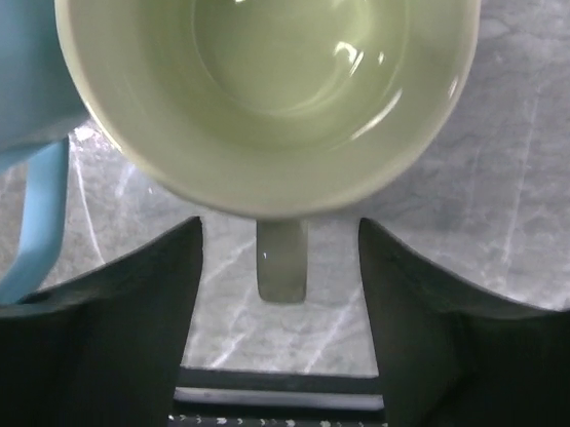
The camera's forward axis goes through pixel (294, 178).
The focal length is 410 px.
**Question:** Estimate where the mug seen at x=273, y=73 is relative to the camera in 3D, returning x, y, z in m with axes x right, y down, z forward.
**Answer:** (-0.009, -0.045, 0.171)

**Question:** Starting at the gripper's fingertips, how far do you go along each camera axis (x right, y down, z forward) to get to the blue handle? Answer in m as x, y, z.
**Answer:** (-0.075, -0.006, -0.021)

